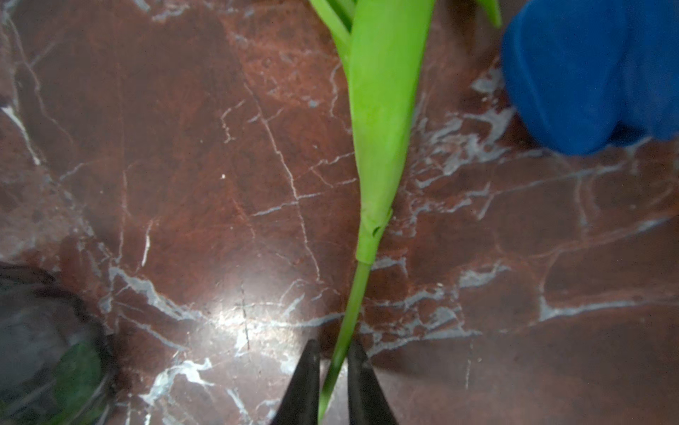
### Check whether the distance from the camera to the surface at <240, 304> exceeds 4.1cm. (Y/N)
Y

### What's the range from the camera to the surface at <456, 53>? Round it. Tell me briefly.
It's 8cm away.

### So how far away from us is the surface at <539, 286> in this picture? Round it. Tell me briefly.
About 9cm from the camera.

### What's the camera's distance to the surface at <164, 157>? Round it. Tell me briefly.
Somewhere near 10cm.

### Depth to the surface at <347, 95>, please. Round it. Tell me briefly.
Around 9cm.

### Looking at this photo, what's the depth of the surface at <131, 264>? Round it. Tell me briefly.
Maybe 11cm.

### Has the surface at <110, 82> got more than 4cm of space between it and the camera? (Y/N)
Y

